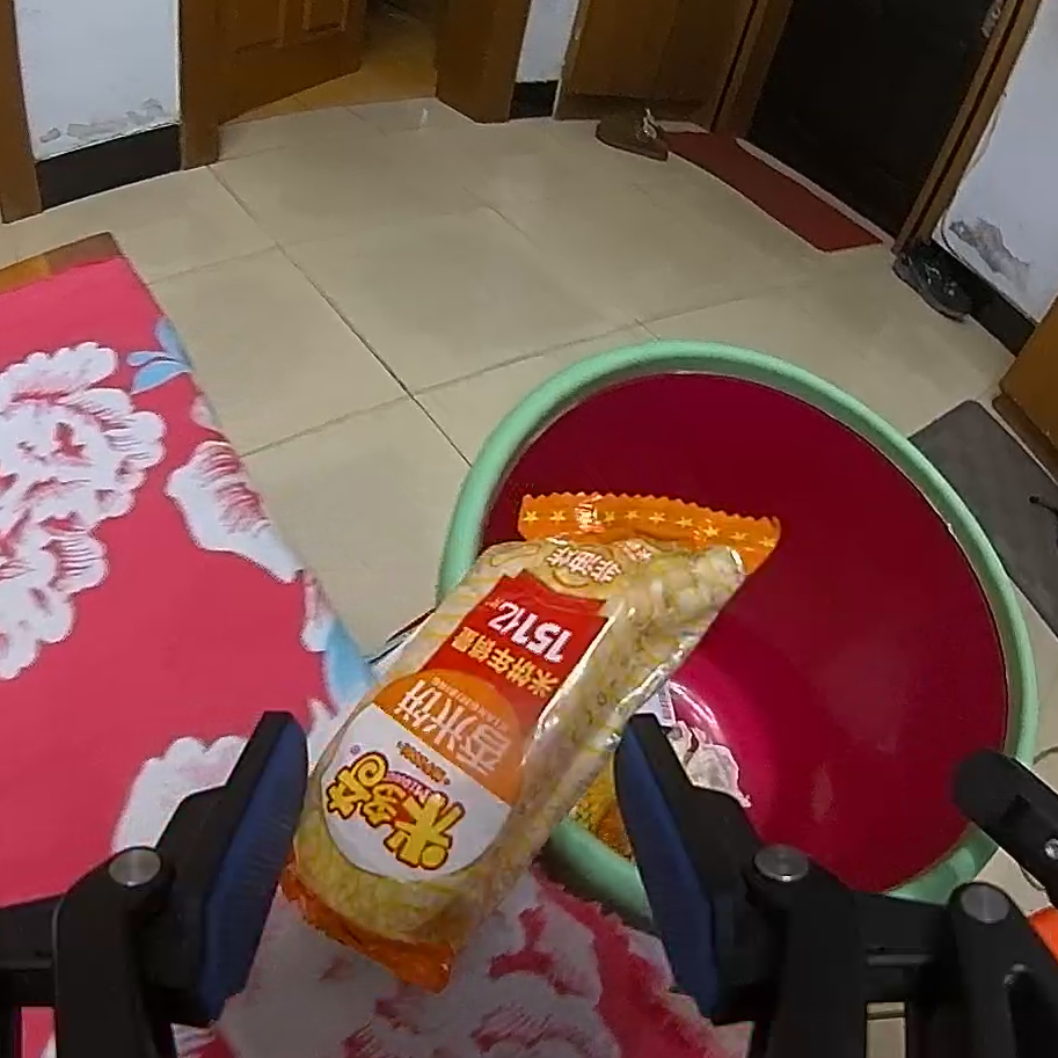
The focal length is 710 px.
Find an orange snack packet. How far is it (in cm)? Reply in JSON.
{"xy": [433, 795], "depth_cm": 10.3}
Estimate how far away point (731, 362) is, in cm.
29.1
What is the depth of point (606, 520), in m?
0.13
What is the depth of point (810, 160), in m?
2.08
